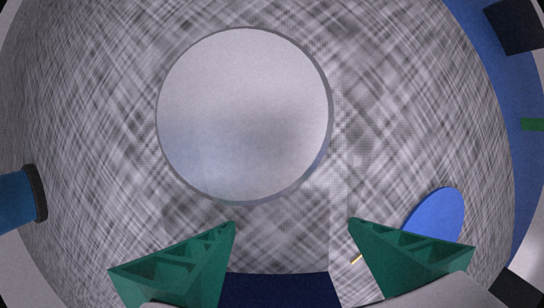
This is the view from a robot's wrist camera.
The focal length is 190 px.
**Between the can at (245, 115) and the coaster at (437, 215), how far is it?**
approximately 0.174 m

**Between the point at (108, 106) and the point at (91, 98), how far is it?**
approximately 0.029 m

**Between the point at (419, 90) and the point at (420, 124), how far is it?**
approximately 0.026 m

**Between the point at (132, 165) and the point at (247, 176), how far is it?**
approximately 0.099 m

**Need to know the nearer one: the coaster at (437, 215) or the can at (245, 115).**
the can

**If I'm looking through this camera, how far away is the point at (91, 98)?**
approximately 0.108 m

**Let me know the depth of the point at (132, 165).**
approximately 0.114 m

